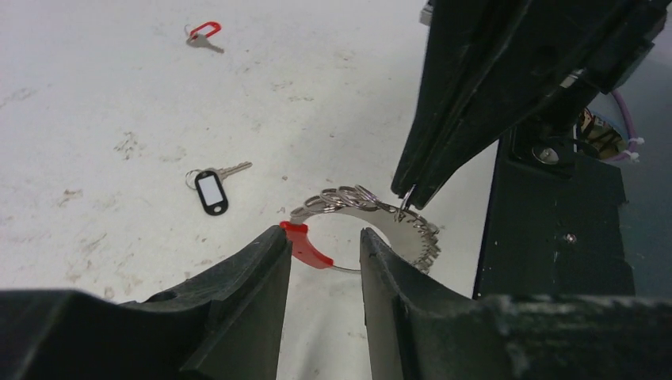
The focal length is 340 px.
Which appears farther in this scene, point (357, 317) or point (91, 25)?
point (91, 25)

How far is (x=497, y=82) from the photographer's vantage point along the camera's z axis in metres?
0.119

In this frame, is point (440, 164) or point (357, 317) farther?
point (357, 317)

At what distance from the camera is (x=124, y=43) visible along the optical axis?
1.428 feet

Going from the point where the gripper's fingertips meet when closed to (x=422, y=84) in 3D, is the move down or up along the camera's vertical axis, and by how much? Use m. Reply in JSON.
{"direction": "up", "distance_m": 0.060}

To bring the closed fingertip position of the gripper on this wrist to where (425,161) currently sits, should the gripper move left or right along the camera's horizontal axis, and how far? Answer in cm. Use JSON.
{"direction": "right", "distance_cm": 4.5}

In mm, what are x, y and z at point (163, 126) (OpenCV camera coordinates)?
(-179, -71, 358)

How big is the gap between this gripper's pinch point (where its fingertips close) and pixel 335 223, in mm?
161

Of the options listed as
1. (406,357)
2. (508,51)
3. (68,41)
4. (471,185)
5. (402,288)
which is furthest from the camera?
(68,41)

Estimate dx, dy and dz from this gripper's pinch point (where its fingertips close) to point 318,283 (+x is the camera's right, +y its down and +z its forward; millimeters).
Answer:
(-8, 55, 126)

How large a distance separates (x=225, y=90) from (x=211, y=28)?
0.454 ft

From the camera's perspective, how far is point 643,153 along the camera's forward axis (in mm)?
415

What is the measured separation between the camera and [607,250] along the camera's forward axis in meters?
0.324

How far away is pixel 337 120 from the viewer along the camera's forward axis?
0.392 m

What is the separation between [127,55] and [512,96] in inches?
18.13

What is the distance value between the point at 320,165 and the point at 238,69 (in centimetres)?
18.4

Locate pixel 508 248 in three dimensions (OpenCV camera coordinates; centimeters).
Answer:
(16.1, 5.0, 31.4)

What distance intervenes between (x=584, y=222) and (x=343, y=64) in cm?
33.4

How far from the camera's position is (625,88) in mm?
499

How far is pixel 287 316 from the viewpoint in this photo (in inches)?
10.14

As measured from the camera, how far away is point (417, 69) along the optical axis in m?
0.470

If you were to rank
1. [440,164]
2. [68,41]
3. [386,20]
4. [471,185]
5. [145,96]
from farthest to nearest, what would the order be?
[386,20], [68,41], [145,96], [471,185], [440,164]

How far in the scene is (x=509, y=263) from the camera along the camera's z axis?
1.005 feet

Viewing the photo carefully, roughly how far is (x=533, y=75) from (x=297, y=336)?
219mm

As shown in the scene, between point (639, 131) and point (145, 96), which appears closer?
point (145, 96)

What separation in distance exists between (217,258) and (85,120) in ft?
0.720

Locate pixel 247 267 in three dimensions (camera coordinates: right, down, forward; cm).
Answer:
(-2.4, 2.0, 9.5)
